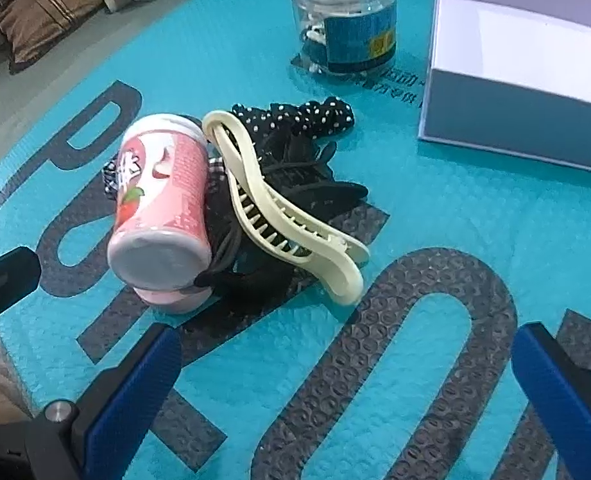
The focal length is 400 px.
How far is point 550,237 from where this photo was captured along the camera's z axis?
19.3 centimetres

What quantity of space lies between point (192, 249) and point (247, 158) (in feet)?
0.156

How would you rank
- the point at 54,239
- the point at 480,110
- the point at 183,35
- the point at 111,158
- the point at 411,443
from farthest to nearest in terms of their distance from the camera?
the point at 183,35 > the point at 111,158 > the point at 54,239 > the point at 480,110 > the point at 411,443

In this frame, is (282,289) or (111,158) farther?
(111,158)

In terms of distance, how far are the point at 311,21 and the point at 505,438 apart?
282 millimetres

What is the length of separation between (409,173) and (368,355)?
0.372ft

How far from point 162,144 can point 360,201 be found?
4.57 inches

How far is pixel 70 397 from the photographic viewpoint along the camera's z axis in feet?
0.629

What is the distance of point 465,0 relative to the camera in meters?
0.323

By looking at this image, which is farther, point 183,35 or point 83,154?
point 183,35

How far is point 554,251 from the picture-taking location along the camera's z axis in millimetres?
189

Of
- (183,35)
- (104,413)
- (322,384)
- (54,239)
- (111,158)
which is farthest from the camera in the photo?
(183,35)

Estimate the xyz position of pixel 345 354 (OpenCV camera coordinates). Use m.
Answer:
(0.024, 0.057, 0.188)

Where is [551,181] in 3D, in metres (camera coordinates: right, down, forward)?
(0.161, -0.035, 0.210)

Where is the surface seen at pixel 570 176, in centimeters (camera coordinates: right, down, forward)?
(17.7, -3.9, 20.9)

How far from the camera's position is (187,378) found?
0.635 feet

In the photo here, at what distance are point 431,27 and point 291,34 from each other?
0.432 ft

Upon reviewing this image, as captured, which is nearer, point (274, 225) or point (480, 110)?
point (274, 225)

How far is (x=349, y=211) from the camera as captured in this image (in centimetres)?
22.7

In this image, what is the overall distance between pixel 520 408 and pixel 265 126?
0.218 metres

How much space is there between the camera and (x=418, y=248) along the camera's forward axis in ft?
0.682

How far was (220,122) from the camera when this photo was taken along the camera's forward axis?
0.185 meters

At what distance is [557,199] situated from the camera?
0.204 meters
